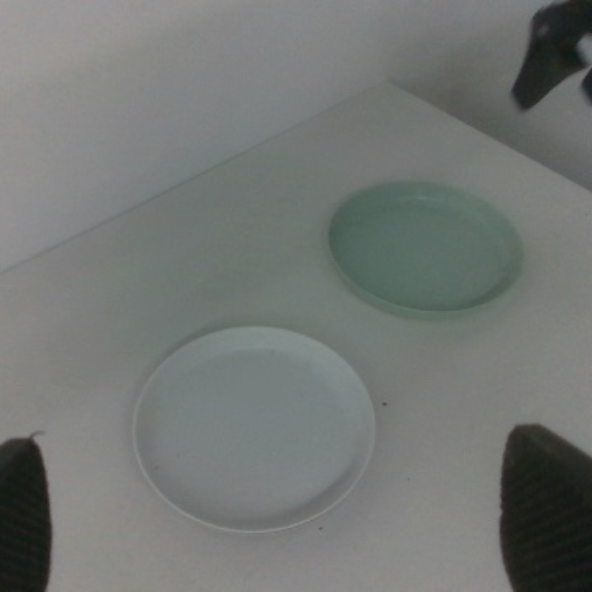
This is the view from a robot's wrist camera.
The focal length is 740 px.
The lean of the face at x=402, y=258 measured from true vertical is 88 degrees.
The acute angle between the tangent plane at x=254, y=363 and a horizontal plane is 2 degrees.
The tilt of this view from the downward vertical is 44 degrees.
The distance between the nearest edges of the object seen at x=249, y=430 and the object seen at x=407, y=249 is 7.0 cm.
